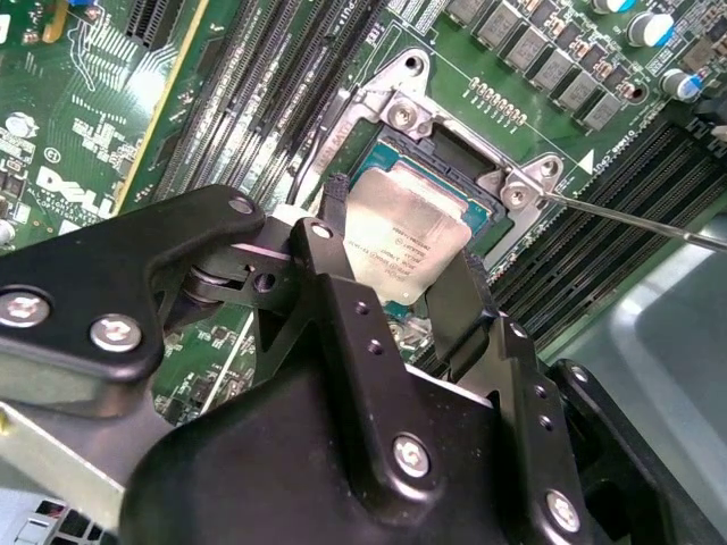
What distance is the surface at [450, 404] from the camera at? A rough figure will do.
8 cm
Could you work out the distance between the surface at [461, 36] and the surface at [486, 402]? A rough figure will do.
10 cm
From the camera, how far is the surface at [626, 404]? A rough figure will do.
16 cm
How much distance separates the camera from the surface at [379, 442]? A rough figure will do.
6 cm
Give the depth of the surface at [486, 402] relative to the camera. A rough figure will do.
9 cm
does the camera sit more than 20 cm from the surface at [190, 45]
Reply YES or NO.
NO
